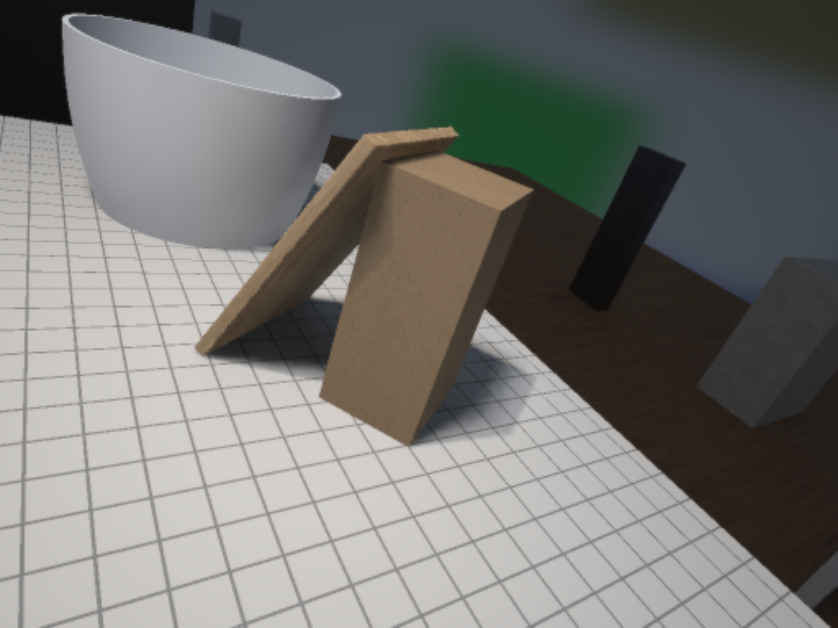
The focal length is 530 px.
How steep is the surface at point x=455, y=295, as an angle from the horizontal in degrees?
89°
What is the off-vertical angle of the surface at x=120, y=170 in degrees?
12°
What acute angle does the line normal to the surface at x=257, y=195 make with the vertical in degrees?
79°
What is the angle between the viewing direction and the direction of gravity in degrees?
63°
